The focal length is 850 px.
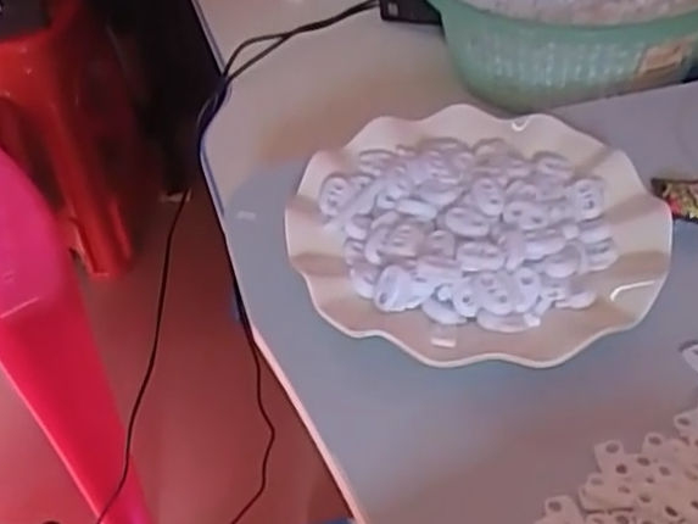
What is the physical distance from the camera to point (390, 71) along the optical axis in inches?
30.29

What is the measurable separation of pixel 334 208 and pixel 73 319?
25.38 inches

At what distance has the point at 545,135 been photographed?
0.471 metres

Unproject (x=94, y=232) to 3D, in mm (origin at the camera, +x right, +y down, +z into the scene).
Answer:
(-504, -59, 1682)

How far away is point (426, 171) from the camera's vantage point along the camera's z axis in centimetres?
43.5

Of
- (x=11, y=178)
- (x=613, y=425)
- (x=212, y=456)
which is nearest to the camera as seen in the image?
(x=613, y=425)

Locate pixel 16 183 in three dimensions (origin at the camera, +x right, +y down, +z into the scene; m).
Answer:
(-0.439, -0.104, 1.120)

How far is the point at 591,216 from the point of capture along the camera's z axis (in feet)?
1.378

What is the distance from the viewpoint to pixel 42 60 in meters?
1.438

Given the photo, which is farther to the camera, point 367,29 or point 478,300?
point 367,29

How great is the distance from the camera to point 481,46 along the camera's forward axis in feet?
1.991

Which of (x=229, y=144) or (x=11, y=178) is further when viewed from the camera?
(x=11, y=178)

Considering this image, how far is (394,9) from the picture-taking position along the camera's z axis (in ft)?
2.424

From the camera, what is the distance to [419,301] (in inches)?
15.22

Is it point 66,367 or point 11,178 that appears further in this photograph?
point 11,178

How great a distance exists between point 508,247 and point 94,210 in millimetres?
1412

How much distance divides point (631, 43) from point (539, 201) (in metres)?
0.211

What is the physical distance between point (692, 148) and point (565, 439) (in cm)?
25.0

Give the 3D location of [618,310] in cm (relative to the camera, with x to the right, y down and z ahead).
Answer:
(11.7, 2.1, 37.1)

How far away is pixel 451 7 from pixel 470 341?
0.356 metres

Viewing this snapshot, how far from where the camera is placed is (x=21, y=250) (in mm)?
1117

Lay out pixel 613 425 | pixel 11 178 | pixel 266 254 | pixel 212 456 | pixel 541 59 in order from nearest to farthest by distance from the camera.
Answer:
pixel 613 425, pixel 266 254, pixel 541 59, pixel 11 178, pixel 212 456

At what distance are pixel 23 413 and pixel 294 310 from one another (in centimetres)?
44.3
